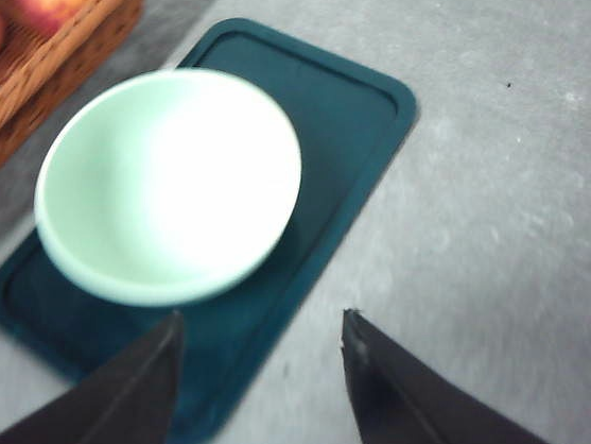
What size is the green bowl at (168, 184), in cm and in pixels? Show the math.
Actual size ≈ 13.1 cm
Opposite edges: (36, 188), (298, 188)
Size in the image = 298 − 36 = 262 px
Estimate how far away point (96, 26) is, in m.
0.300
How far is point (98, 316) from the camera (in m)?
0.275
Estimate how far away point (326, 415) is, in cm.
24.6
